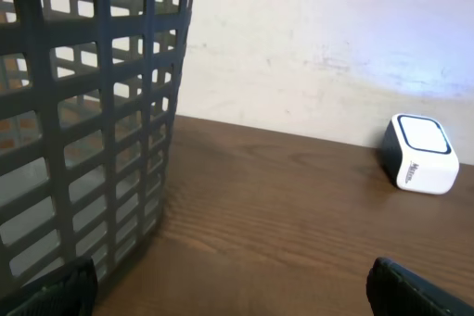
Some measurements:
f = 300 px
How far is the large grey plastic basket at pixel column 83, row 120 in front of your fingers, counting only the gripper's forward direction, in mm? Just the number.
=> 69
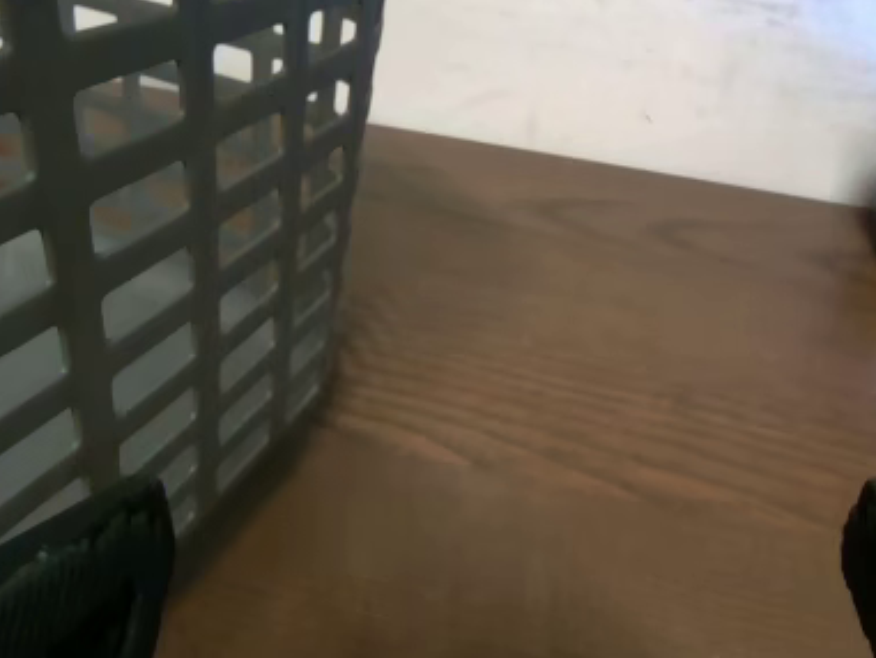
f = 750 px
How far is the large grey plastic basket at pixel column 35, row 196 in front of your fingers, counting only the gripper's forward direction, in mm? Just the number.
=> 47
